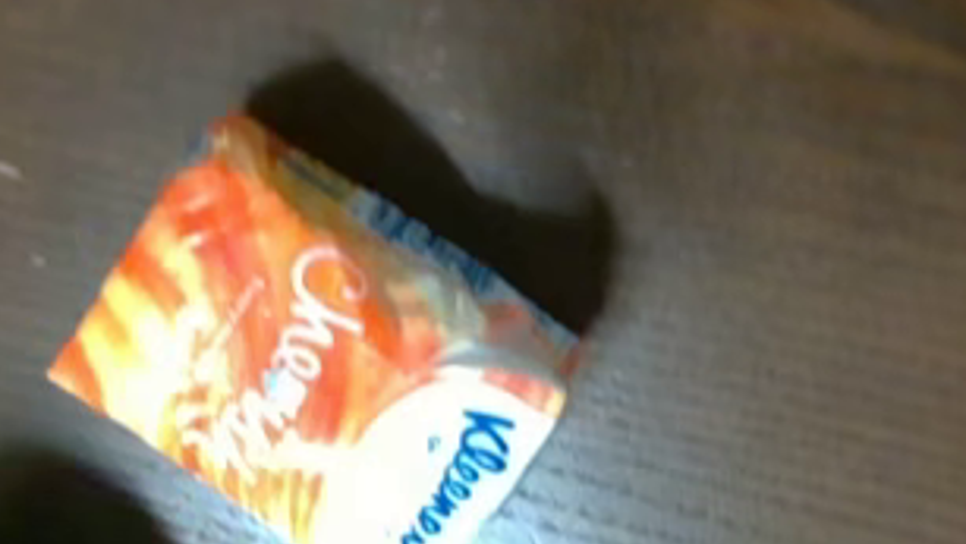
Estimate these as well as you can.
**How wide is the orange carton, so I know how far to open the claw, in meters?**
0.068

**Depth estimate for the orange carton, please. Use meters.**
0.153

